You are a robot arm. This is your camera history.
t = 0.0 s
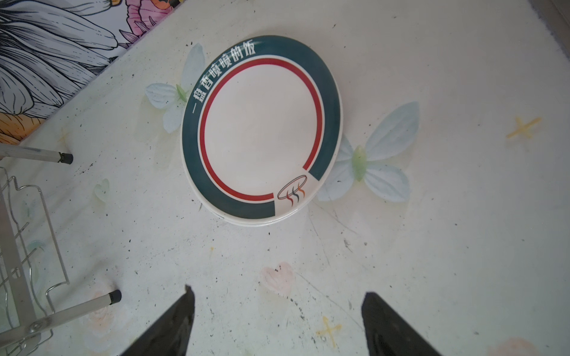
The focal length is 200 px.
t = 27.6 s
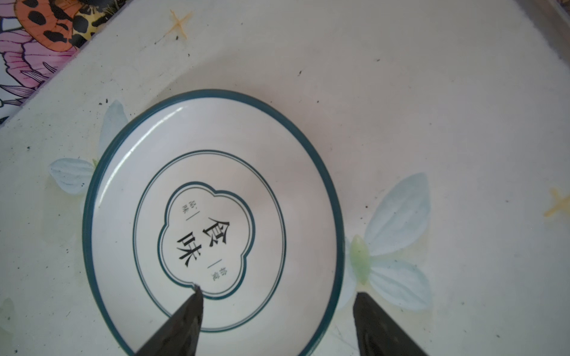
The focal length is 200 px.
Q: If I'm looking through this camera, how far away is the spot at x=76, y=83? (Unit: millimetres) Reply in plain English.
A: Roughly 201 millimetres.
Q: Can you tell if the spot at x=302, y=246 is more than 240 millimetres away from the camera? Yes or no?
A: no
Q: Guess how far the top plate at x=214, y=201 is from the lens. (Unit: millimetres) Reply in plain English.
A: Depth: 156 millimetres.
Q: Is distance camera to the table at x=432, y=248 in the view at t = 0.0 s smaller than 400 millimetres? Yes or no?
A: yes
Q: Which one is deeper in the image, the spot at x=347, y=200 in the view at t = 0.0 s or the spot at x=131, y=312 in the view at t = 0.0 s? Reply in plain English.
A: Looks like the spot at x=131, y=312 in the view at t = 0.0 s.
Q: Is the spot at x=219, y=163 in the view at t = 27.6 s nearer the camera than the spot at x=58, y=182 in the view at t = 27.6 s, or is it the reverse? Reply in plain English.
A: The spot at x=219, y=163 in the view at t = 27.6 s.
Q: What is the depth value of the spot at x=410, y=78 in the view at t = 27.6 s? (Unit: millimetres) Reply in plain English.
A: Its depth is about 149 millimetres.
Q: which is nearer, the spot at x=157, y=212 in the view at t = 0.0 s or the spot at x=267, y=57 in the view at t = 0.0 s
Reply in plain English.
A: The spot at x=267, y=57 in the view at t = 0.0 s is closer.
